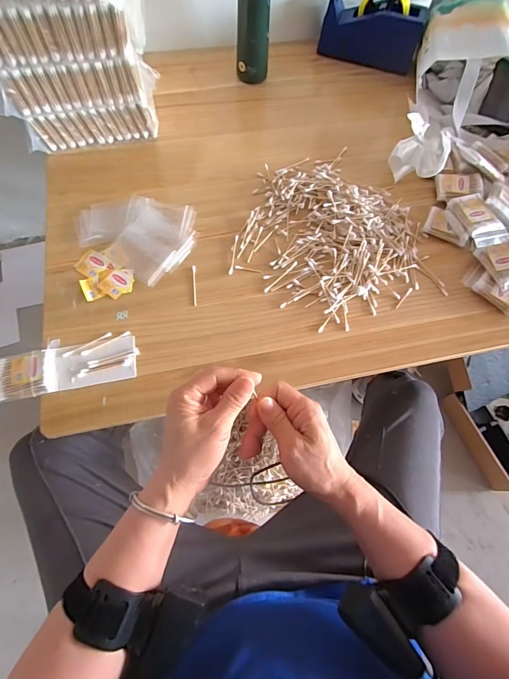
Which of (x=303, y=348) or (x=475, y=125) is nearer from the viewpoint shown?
(x=303, y=348)

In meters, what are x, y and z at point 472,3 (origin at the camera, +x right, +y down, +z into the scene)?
(0.421, -0.650, 0.664)

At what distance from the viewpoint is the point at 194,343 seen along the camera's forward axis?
0.529 metres

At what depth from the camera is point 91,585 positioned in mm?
278

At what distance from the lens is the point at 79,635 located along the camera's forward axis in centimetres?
26.1

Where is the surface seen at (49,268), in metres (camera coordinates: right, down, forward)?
(-0.321, -0.112, 0.562)

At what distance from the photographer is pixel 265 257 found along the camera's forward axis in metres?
0.579

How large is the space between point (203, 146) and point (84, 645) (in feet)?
2.340

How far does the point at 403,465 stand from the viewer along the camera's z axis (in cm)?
49.7

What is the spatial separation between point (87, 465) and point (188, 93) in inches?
28.24

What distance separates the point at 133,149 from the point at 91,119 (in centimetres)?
8.3

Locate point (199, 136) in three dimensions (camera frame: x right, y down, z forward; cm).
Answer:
(-10.5, -39.4, 68.0)

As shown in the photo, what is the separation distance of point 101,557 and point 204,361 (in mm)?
274

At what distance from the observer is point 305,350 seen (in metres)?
0.530

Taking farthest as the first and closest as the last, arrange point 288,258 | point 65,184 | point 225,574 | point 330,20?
point 330,20 → point 65,184 → point 288,258 → point 225,574

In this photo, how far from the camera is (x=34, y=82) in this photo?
53.5cm

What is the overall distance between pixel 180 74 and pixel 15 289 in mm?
834

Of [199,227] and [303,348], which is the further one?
[199,227]

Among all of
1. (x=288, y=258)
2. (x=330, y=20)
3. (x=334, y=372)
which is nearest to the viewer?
(x=334, y=372)

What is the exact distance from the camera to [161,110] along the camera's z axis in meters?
0.692

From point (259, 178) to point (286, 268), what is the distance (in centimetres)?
19.6

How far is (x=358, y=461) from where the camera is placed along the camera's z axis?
540 millimetres

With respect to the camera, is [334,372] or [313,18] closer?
[334,372]
